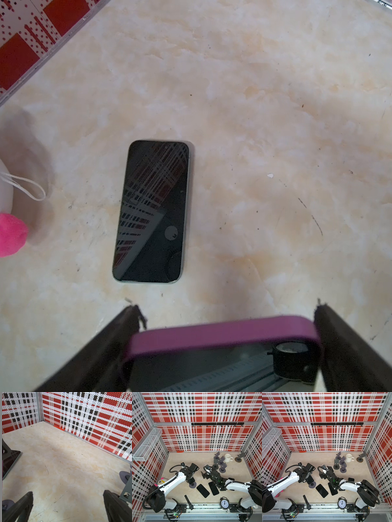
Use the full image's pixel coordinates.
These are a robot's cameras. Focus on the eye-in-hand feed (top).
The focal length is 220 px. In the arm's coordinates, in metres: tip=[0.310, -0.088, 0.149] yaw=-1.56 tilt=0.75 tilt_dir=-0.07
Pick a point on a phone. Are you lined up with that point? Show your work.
Phone: pixel (224, 331)
Going straight down, the gripper lands at: (224, 321)
Gap right in the image ≈ -0.002 m
Gap up in the image ≈ 0.001 m
Image right, in the arm's axes = (cos(yaw), sin(yaw)) = (cos(-1.56), sin(-1.56)) = (0.011, -1.000)
Image up, in the arm's axes = (-sin(yaw), cos(yaw)) = (1.000, 0.011)
Move = gap right × image right + gap up × image up = -0.002 × (0.011, -1.000) + 0.001 × (1.000, 0.011) = (0.001, 0.002) m
New position = tip + move = (0.310, -0.088) + (0.001, 0.002) = (0.311, -0.086) m
Distance to move = √(0.001² + 0.002²) = 0.002 m
Lined up (within 0.02 m)? 0.002 < 0.02, so yes
